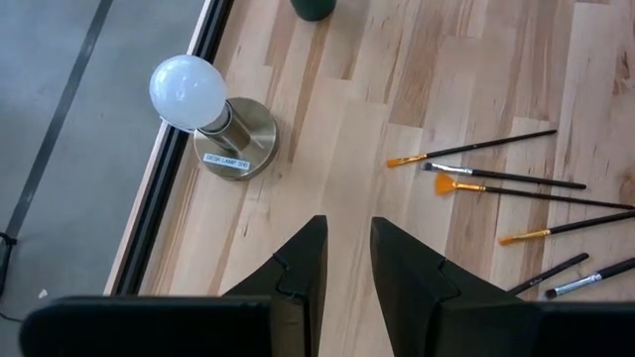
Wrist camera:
If a pan meant to centre the brush @ (446, 184) went the wrong way, which edge of the view would the brush @ (446, 184) drift toward, left or right? right
From the camera's spot, on which side of the white ball lamp @ (232, 127) should I tell someone to look for the thin paintbrush @ (393, 163), left or right? right
If the robot must leave behind whichever item appears nearer the top of the photo, which of the brush @ (446, 184) or the white ball lamp @ (232, 127) does it take? the brush
Would the brush @ (446, 184) survive a crop that discards the right half of the image? no
Mirror the photo across its vertical centre line. From the thin paintbrush @ (393, 163), which way is the white ball lamp @ (232, 127) now, right or left? right
